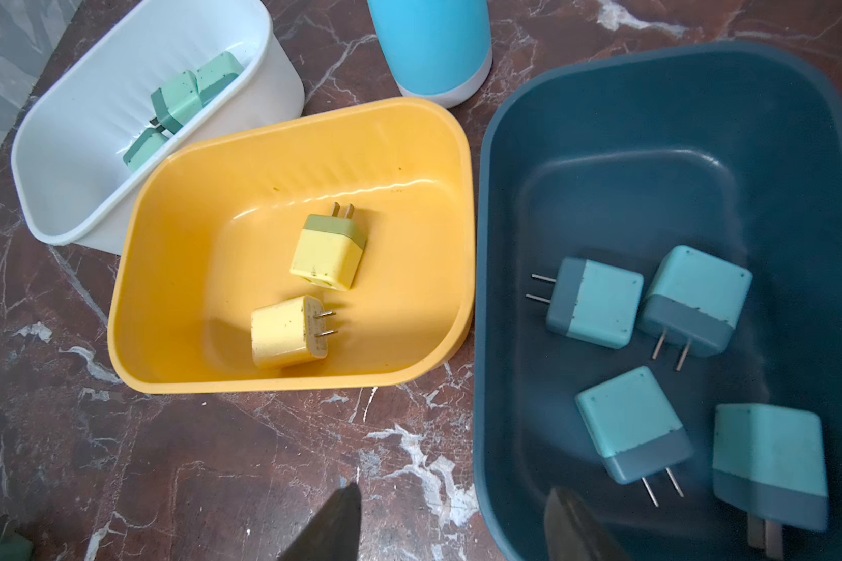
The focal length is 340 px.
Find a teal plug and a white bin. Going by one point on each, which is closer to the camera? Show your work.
Teal plug: at (592, 303), depth ~ 19.4 cm
White bin: at (77, 187), depth ~ 32.3 cm
Depths: 19.4 < 32.3
Closer to the camera: teal plug
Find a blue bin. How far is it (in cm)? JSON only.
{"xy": [643, 153], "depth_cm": 23.0}
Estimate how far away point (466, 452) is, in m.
0.22
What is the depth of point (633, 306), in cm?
19.0
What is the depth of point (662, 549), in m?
0.17
